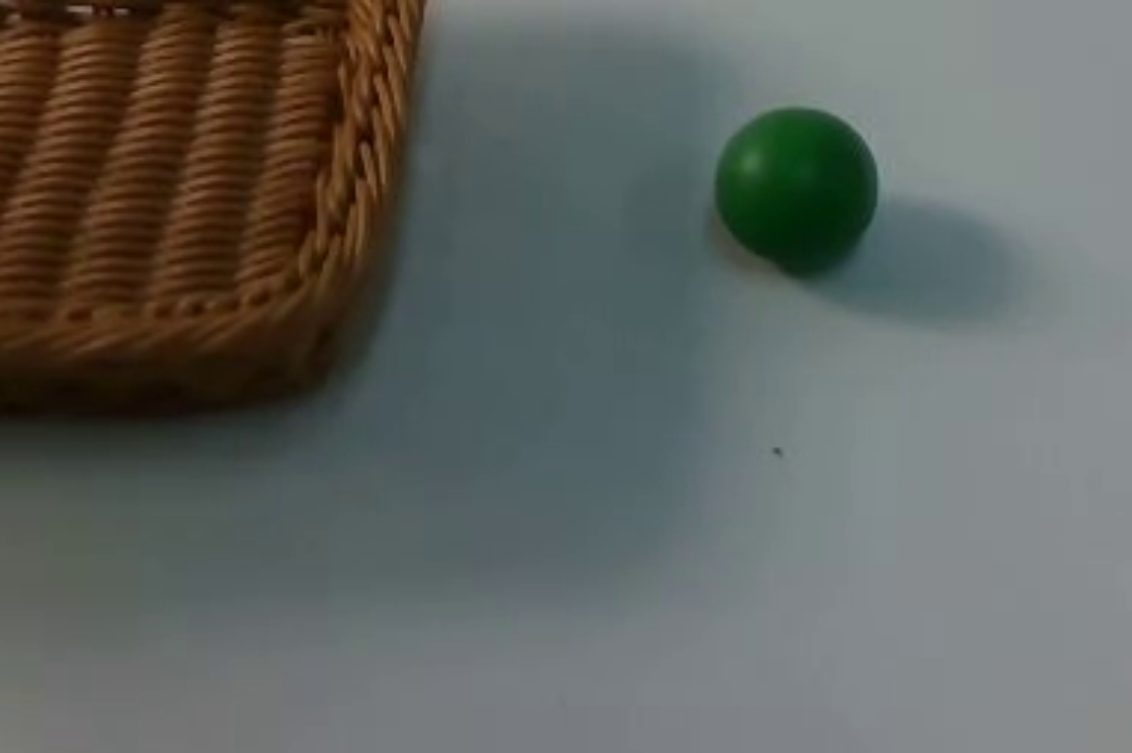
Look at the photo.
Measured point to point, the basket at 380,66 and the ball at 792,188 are 4.6 inches apart.
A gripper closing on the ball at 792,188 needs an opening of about 1.7 inches.
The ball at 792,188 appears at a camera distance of 18.8 inches.
